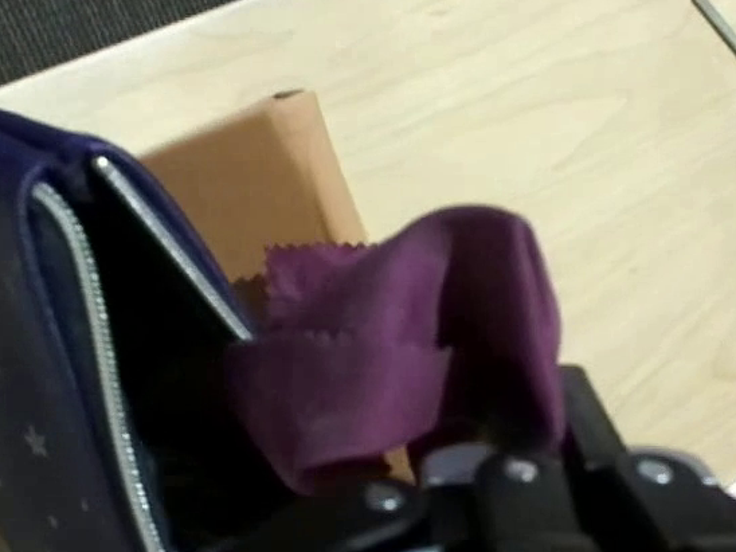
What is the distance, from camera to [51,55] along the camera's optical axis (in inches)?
40.88

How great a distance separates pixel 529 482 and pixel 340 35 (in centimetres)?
25.6

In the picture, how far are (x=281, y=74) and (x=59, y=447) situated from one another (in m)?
0.175

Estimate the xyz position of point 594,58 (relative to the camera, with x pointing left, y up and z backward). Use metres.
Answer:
(-0.094, 0.090, -0.417)

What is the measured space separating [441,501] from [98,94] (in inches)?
8.57

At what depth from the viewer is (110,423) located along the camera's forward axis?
0.580 feet

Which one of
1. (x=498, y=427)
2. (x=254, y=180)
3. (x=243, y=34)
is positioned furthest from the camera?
(x=243, y=34)

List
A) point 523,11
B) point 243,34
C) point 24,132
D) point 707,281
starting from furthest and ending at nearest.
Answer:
point 707,281 > point 523,11 > point 243,34 > point 24,132

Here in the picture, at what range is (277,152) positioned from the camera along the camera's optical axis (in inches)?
10.76

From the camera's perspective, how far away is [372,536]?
0.112 meters

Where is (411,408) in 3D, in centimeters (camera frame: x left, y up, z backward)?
(-0.7, -2.2, -15.8)

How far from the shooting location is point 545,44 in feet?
1.324

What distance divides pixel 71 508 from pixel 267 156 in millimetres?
111

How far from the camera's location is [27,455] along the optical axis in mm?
223

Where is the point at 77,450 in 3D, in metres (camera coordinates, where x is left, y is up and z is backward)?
(0.057, -0.034, -0.190)

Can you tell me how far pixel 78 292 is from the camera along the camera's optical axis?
173 millimetres

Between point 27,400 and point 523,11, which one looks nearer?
point 27,400

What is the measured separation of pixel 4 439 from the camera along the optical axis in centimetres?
23.1

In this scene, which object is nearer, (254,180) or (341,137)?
(254,180)

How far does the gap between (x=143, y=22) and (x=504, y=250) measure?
1016 millimetres

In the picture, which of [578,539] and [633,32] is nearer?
[578,539]

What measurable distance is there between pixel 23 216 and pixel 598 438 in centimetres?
10.5

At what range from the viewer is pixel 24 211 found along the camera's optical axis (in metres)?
0.174
